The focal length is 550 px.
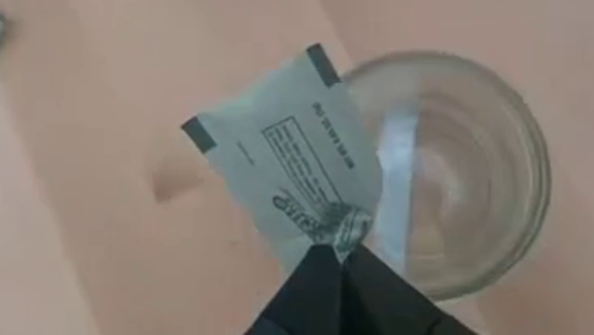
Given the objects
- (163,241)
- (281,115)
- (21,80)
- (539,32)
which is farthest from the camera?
(21,80)

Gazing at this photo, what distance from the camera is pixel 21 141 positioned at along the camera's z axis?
0.230 m

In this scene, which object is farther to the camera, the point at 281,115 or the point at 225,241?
the point at 225,241

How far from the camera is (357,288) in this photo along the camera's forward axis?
0.273ft

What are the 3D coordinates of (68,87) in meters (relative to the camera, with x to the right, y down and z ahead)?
(-0.096, -0.034, 0.228)

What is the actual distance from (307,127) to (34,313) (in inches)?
7.12

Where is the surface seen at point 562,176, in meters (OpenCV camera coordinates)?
(0.088, 0.003, 0.184)

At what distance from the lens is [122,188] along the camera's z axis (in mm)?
217

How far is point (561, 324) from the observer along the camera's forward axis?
0.179m

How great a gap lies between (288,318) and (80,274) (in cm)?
17.0

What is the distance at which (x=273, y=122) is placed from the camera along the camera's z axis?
0.091 metres

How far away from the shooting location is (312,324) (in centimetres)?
7.1

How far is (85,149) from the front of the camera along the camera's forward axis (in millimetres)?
223

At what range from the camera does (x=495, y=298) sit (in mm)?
184

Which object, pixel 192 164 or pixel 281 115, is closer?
pixel 281 115

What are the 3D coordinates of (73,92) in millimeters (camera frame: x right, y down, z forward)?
(-93, -31, 227)

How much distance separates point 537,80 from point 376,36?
0.057 metres

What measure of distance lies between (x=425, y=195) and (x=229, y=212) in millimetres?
72

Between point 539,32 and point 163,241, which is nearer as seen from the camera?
point 539,32

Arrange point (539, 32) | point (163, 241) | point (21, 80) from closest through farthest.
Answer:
point (539, 32) → point (163, 241) → point (21, 80)

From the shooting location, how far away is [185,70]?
0.217 meters

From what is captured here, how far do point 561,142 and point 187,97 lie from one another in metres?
0.136

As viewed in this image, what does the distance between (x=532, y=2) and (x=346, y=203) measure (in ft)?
0.452
